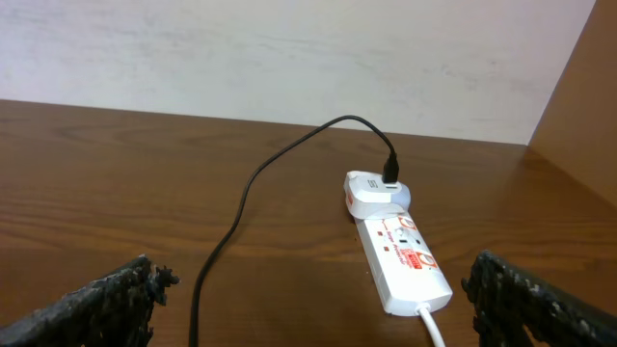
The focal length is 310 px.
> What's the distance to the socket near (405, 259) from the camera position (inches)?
12.0
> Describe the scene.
A white power strip lies on a brown wooden surface, with a white adapter at its far end and a black cable plugged in there. A pale wall is behind it, and dark gripper fingers show at the lower left and right edges.
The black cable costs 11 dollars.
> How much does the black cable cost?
The black cable costs 11 dollars.
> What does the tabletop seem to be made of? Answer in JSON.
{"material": "wood"}
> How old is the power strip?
I can't tell its age from the photo.
